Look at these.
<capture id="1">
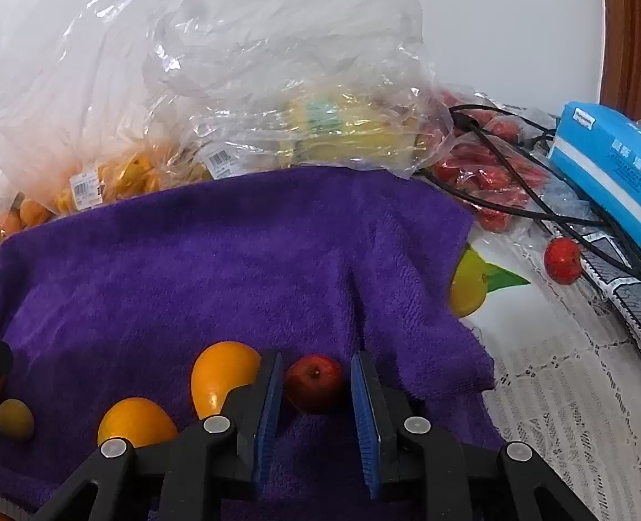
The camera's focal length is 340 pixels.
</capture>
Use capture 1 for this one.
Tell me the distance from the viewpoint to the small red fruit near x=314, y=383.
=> 4.8 in
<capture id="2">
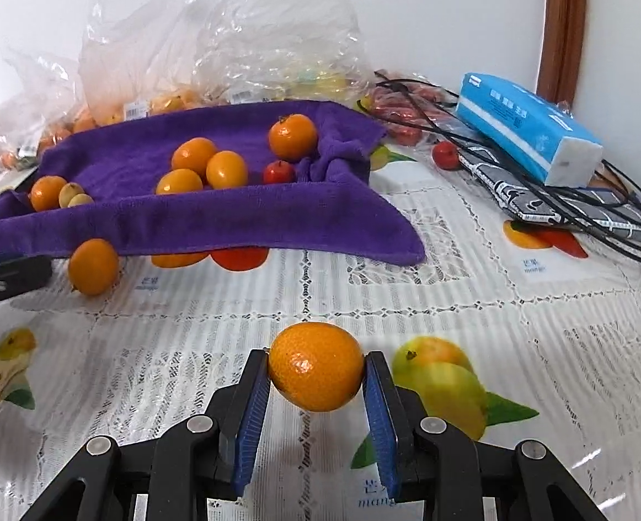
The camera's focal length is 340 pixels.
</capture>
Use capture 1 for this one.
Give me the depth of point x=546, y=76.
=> 12.6 in
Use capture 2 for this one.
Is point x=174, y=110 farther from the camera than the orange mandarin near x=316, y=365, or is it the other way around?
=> point x=174, y=110
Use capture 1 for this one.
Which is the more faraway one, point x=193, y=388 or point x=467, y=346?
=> point x=193, y=388
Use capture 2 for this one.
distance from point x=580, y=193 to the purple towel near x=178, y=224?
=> 13.8 in
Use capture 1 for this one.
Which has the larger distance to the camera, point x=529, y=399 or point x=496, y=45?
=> point x=496, y=45
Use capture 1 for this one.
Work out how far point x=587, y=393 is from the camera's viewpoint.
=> 4.5 in
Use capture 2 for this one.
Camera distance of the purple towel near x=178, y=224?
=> 7.8 in
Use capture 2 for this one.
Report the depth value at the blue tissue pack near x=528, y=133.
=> 10.1 in
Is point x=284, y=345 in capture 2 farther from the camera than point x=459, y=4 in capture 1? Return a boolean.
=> false
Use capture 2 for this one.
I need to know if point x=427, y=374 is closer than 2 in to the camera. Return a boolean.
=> false
